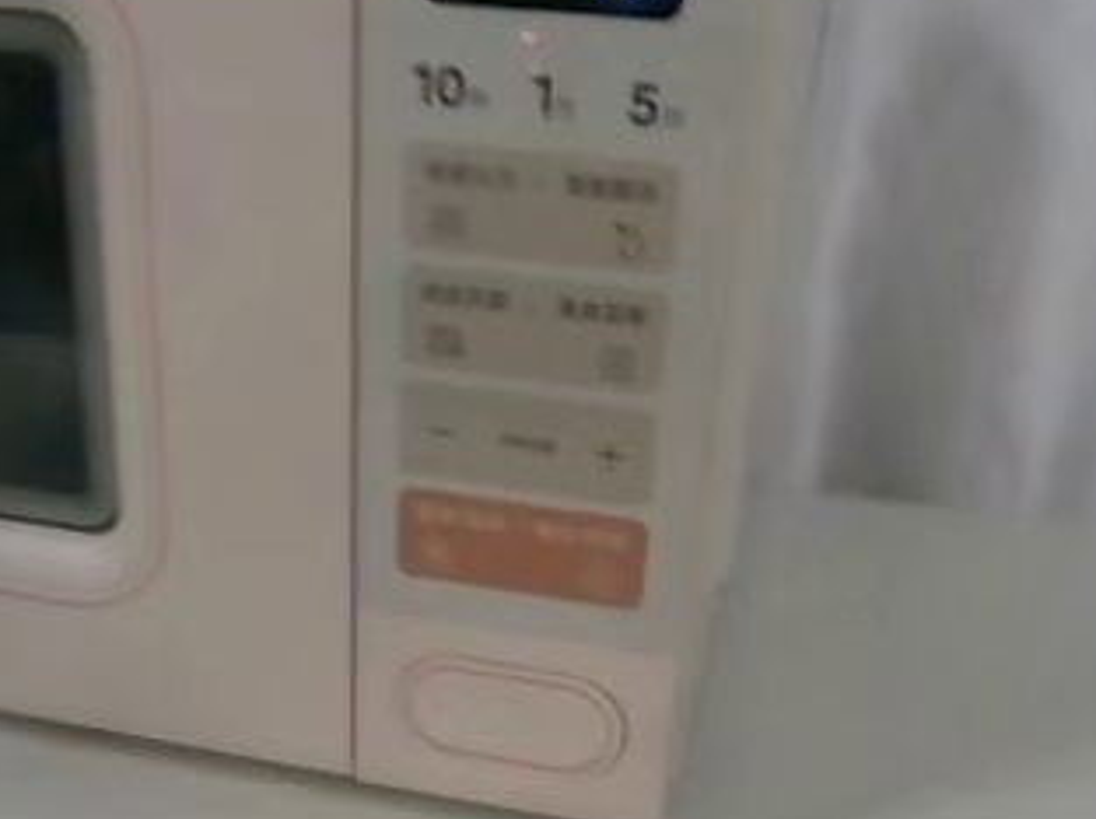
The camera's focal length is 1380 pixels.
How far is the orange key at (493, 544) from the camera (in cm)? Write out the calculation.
True size ~ 5.8 cm
Opposite edges: (398, 531), (644, 566)
Size in pixels = sqrt((644 - 398)**2 + (566 - 531)**2) = 248 px
Distance from the camera = focal length * true size / size in pixels = 1380 * 5.8 / 248 = 32.3 cm
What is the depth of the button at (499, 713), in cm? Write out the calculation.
True size ~ 5.5 cm
Opposite edges: (404, 694), (624, 738)
Size in pixels = sqrt((624 - 404)**2 + (738 - 694)**2) = 224 px
Distance from the camera = focal length * true size / size in pixels = 1380 * 5.5 / 224 = 33.9 cm
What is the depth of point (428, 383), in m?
0.308
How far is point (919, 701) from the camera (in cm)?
43.7
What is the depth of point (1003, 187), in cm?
59.6
